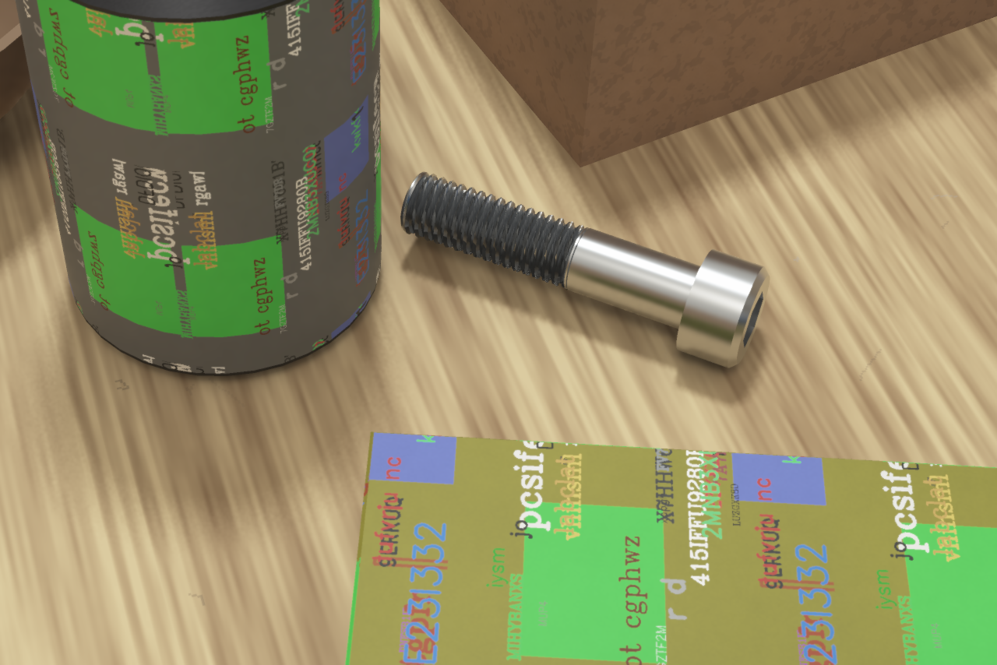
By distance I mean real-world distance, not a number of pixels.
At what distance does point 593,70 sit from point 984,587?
0.532ft

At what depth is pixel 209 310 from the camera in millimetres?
400

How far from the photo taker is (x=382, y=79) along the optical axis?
0.493m

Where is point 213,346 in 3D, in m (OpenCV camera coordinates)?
(-0.063, 0.003, 0.409)

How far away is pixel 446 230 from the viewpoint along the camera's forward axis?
43.7 cm

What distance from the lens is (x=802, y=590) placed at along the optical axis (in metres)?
0.357

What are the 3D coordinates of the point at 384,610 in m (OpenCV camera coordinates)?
(-0.022, 0.053, 0.350)

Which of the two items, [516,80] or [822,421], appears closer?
[822,421]

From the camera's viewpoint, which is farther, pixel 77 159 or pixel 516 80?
pixel 516 80

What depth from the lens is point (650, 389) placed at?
424 mm

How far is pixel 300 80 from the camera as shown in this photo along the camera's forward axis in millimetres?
362

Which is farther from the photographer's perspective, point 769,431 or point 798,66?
point 798,66

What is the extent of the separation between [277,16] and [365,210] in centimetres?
7.2

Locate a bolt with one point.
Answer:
(598,265)

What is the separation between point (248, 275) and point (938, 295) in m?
0.170

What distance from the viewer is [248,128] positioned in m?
0.363

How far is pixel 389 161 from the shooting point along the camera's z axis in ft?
1.548

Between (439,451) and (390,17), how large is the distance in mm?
176
